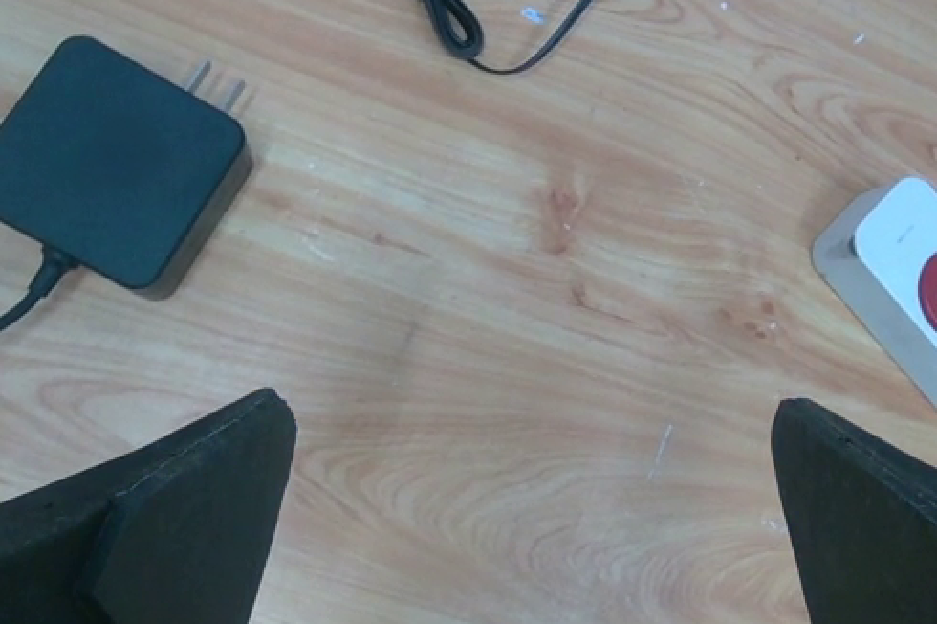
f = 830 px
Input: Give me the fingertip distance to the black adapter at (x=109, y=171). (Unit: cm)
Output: That's about 17.4 cm.
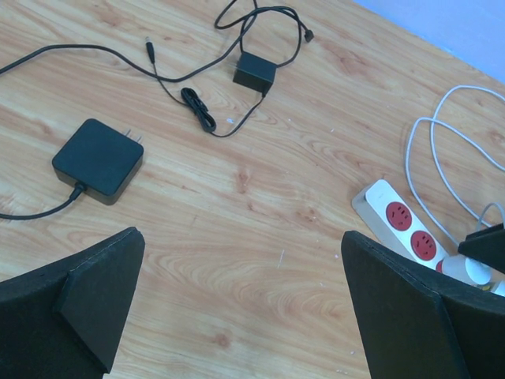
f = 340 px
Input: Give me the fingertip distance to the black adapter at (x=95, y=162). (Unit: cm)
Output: That's about 21.8 cm.
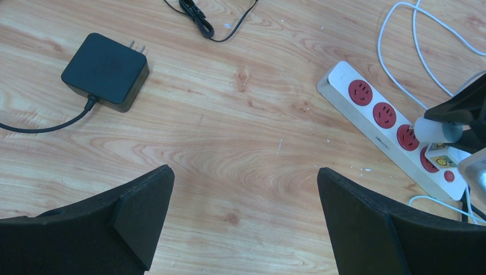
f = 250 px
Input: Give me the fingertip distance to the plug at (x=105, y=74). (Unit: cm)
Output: That's about 19.1 cm.
